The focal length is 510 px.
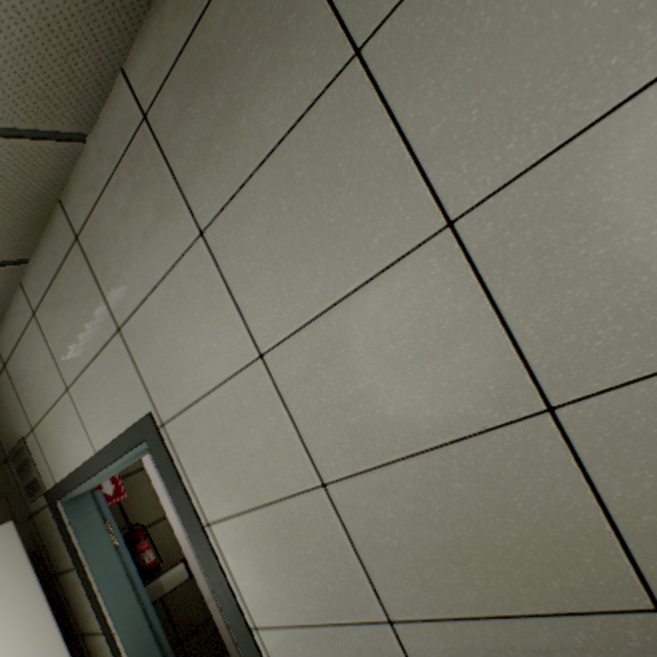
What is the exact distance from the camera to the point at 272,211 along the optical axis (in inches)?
62.5

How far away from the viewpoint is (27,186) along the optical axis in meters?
2.24

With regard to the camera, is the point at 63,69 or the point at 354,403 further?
the point at 63,69

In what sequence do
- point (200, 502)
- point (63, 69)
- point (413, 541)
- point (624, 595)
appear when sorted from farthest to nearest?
point (200, 502) → point (63, 69) → point (413, 541) → point (624, 595)

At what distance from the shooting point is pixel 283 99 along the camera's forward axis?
4.84ft

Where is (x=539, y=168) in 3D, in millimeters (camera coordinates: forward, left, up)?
(1091, -435, 328)

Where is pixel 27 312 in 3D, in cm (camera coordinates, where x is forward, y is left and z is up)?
(299, 178, 9)

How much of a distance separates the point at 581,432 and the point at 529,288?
0.34m

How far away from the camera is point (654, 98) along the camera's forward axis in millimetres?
952

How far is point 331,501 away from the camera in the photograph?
169 centimetres

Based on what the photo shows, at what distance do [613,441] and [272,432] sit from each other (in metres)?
1.08

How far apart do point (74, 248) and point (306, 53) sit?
161 centimetres

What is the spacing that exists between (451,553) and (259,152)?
1301mm

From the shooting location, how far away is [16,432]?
3.62 meters

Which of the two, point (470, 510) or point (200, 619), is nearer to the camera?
point (470, 510)

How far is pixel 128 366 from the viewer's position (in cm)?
236

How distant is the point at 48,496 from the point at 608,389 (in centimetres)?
362

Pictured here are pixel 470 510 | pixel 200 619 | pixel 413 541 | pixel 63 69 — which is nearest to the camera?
pixel 470 510

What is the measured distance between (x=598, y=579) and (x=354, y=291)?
3.04 ft

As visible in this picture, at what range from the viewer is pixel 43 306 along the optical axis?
2823mm

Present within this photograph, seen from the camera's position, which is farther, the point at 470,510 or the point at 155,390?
the point at 155,390

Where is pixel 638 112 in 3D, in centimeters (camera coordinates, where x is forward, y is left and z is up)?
(97, -56, 39)

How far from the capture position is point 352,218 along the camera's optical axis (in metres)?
1.41
